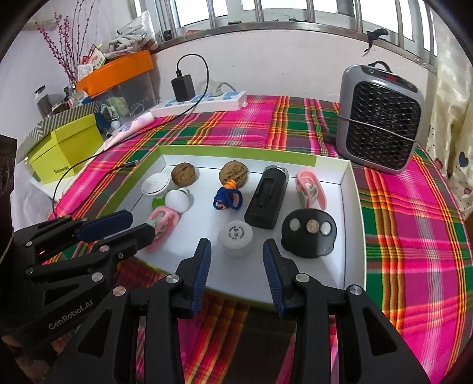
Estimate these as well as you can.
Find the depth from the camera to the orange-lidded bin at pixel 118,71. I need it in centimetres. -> 32.7 cm.
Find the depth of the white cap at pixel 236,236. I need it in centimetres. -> 14.0 cm.
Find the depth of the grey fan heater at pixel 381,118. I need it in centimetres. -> 14.0 cm.
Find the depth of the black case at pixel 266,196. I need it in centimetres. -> 16.1 cm.
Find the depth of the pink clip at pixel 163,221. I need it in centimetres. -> 16.1 cm.
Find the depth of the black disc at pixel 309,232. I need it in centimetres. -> 13.0 cm.
